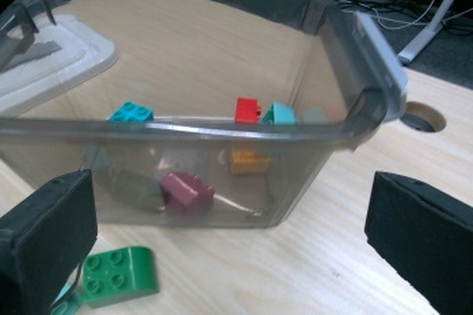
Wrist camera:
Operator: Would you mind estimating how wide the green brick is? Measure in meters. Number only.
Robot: 0.034
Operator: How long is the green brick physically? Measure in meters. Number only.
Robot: 0.049
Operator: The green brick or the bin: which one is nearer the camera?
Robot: bin
